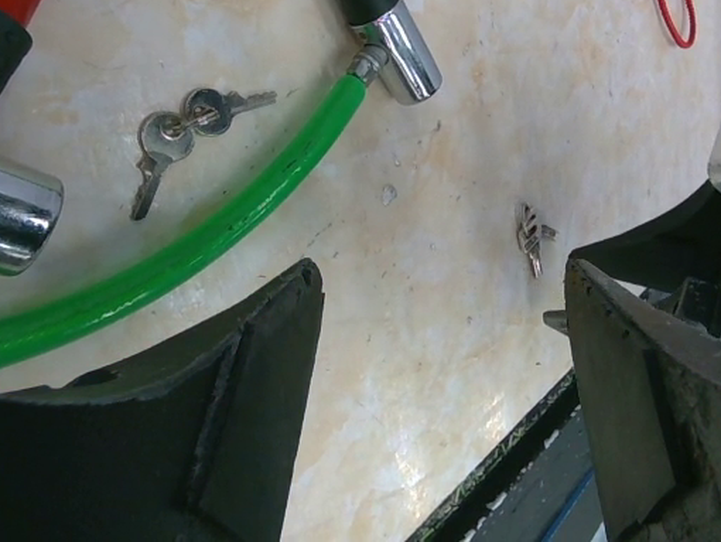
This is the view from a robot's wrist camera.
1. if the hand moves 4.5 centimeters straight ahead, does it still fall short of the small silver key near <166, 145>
no
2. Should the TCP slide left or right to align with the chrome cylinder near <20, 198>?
left
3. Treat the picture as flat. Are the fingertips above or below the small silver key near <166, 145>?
below
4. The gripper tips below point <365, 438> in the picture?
no
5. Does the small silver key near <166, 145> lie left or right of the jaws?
left
